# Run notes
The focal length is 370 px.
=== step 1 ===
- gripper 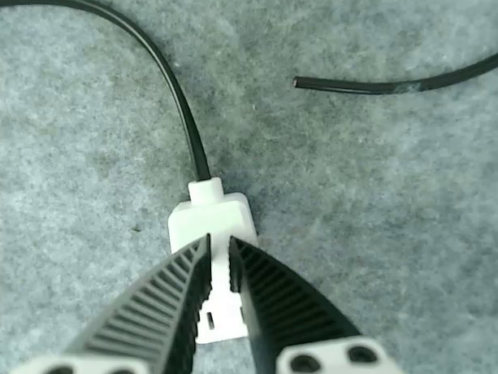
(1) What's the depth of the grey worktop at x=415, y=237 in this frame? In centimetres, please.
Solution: 12.6 cm
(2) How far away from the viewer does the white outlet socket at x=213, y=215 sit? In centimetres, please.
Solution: 11.8 cm
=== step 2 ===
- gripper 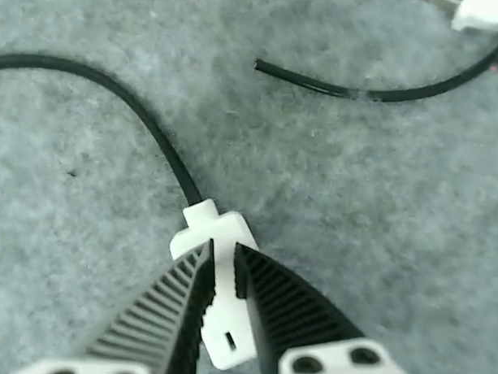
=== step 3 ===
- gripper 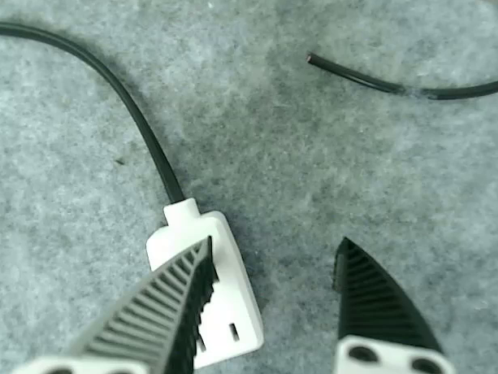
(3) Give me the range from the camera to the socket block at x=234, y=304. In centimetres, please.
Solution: 12.8 cm
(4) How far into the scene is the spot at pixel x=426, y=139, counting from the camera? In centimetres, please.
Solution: 13.6 cm
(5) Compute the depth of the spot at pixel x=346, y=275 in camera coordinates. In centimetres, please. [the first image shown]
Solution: 13.1 cm
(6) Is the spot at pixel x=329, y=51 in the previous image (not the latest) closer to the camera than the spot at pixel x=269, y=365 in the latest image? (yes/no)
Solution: yes
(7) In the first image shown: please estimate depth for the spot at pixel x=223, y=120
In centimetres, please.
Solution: 12.0 cm
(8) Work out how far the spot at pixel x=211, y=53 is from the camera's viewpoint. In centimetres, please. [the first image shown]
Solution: 11.5 cm
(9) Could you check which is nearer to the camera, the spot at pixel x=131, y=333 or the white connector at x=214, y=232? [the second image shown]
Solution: the spot at pixel x=131, y=333
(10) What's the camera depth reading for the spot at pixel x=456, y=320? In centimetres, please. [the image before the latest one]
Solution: 15.0 cm
